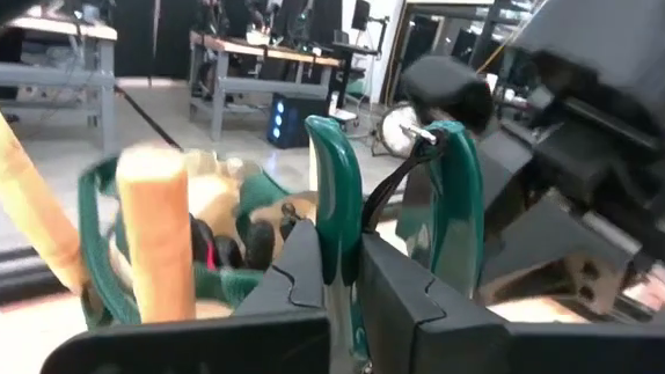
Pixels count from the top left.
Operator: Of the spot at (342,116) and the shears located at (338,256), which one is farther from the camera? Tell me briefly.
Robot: I'd go with the spot at (342,116).
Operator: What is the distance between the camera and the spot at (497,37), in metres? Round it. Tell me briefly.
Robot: The depth is 4.5 metres.
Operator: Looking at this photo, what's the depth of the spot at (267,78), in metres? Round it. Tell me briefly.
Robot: The camera is 3.5 metres from the spot at (267,78).
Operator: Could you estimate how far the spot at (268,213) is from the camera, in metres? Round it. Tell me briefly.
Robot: Close to 0.2 metres.
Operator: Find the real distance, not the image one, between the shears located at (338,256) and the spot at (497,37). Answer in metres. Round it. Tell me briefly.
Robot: Looks like 5.1 metres.
